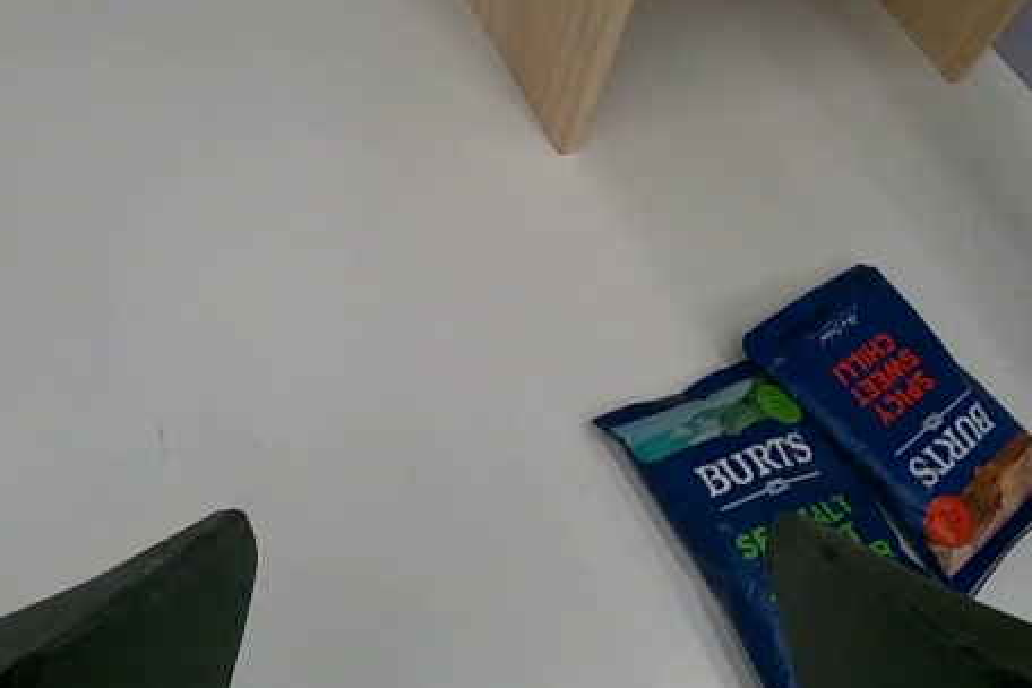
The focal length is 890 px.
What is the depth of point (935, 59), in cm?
75.9
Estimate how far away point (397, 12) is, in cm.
63.5
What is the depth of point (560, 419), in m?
0.500
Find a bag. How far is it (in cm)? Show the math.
Location: (965, 478)
Endpoints: (792, 304), (1020, 537)
Apparent span = sqrt((1020 - 792)^2 + (537 - 304)^2) = 326 px
Physical span ≈ 19.2 cm
Distance from the camera = focal length * physical span / apparent span = 890 * 19.2 / 326 = 52.4 cm
